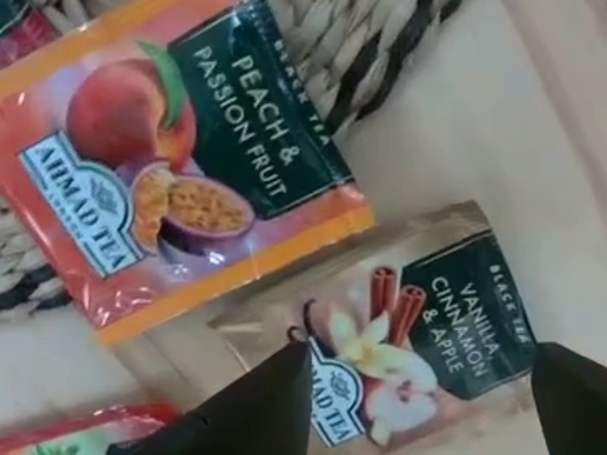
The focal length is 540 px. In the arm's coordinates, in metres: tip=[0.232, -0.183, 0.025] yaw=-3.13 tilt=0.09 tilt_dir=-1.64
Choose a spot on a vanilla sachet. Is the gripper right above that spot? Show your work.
Vanilla sachet: pixel (412, 345)
Where the gripper would land: (410, 298)
Error right in the image ≈ 0.001 m
Error up in the image ≈ -0.014 m
Image right, in the arm's axes = (cos(yaw), sin(yaw)) = (cos(-3.13), sin(-3.13)) = (-1.000, -0.012)
Image up, in the arm's axes = (-sin(yaw), cos(yaw)) = (0.012, -1.000)
Move = error right * image right + error up * image up = 0.001 * (-1.000, -0.012) + (-0.014) * (0.012, -1.000) = (-0.001, 0.014) m
New position = tip + move = (0.232, -0.183) + (-0.001, 0.014) = (0.231, -0.169) m
Length of the move = sqrt((-0.001)^2 + 0.014^2) = 0.014 m
Lined up (within 0.02 m)? 0.014 < 0.02, so yes
